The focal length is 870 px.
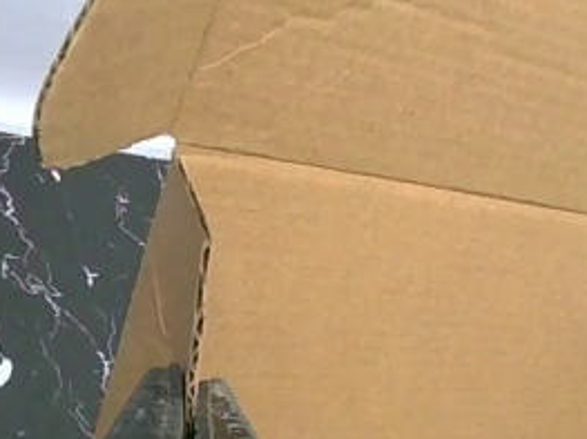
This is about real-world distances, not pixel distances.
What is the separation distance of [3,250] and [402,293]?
315mm

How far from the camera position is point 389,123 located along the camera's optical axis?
187mm

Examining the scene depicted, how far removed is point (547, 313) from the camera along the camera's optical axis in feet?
0.81

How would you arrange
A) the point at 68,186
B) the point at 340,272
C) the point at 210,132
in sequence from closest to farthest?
the point at 210,132 → the point at 340,272 → the point at 68,186

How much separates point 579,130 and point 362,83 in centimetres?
6.7

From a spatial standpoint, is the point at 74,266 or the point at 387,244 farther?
the point at 74,266

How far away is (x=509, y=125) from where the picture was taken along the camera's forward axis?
204 millimetres

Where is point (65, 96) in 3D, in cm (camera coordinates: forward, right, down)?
(12.7, -3.3, -1.8)

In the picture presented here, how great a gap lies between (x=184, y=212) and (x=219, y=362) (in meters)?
0.05

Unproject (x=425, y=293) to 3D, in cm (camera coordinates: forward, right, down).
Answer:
(21.6, 3.2, 1.8)

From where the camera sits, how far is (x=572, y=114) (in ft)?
0.70

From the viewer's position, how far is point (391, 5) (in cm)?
17.1

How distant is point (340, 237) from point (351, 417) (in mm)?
50

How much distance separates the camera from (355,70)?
0.575 ft

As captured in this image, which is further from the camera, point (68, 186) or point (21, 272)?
point (68, 186)

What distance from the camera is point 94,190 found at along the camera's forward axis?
1.816ft

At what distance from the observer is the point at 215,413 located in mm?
120

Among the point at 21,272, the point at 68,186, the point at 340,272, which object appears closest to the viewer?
the point at 340,272

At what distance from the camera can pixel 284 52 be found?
165mm

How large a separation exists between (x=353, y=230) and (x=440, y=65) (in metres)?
0.04

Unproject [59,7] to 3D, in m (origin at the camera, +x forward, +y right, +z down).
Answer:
(0.552, -0.149, -0.134)

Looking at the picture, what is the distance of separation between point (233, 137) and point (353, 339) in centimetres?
6.4

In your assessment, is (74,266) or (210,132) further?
(74,266)
